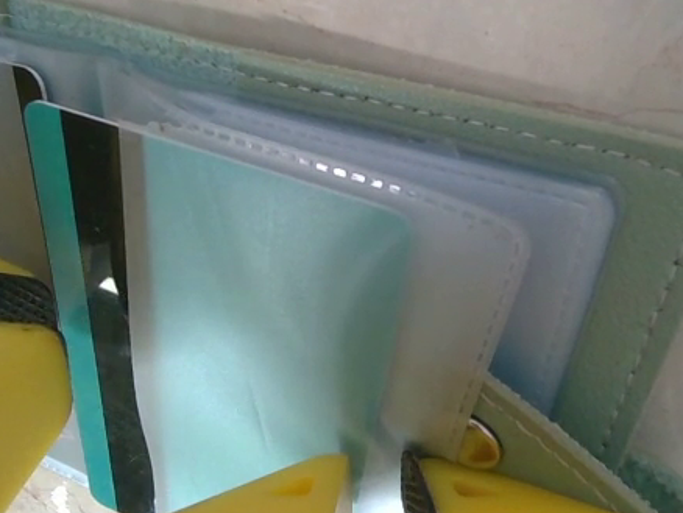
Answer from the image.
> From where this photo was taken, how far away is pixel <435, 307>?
About 0.072m
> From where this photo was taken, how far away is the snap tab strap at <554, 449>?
About 0.072m
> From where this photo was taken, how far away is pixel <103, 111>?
About 0.085m
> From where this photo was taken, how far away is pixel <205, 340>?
About 0.094m
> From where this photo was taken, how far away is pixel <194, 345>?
About 0.096m
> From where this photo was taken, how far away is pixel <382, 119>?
About 0.073m
